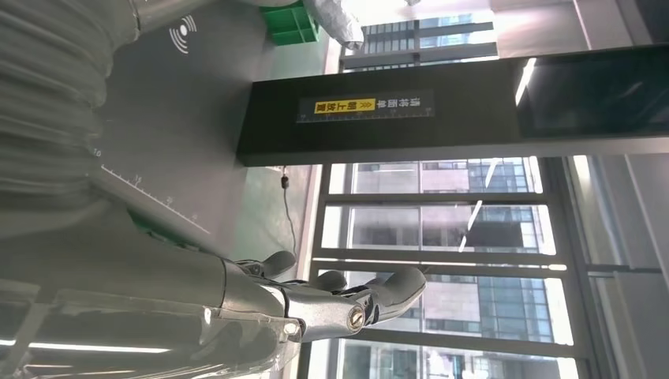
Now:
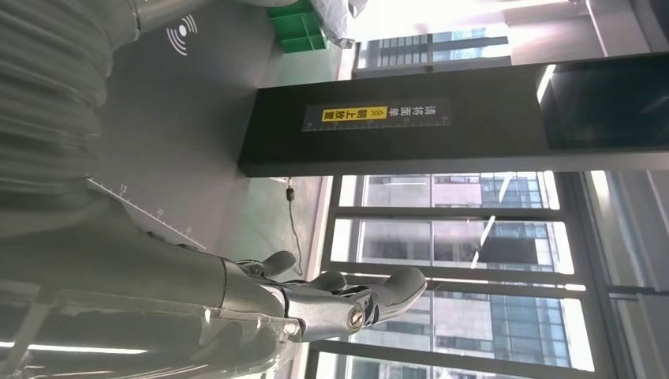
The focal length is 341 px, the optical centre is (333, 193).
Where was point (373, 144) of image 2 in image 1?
[363, 134]
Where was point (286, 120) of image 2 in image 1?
[281, 112]
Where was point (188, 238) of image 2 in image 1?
[194, 224]
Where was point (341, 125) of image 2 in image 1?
[332, 117]
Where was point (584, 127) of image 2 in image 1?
[553, 117]
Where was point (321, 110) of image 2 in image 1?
[313, 103]
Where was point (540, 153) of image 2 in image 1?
[515, 141]
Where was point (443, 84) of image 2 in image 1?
[427, 77]
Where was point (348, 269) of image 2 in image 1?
[338, 255]
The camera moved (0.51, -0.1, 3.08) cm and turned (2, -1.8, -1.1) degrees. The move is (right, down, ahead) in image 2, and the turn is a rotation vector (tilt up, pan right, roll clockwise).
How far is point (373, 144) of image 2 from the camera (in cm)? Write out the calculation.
In image 1: (363, 134)
Lens distortion: small
Corrected for the turn = (363, 134) rotated by (-2, 1.8, 1.1) degrees = (375, 147)
Parallax in y = 147 − 144 = 3 px, too small to triangulate
Depth by eye ≈ 38.5 cm
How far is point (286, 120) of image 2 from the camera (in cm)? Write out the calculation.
In image 1: (281, 112)
Lens distortion: small
Corrected for the turn = (281, 112) rotated by (-2, 1.8, 1.1) degrees = (294, 124)
Parallax in x = 294 − 286 = 8 px, too small to triangulate
Depth by eye ≈ 43.0 cm
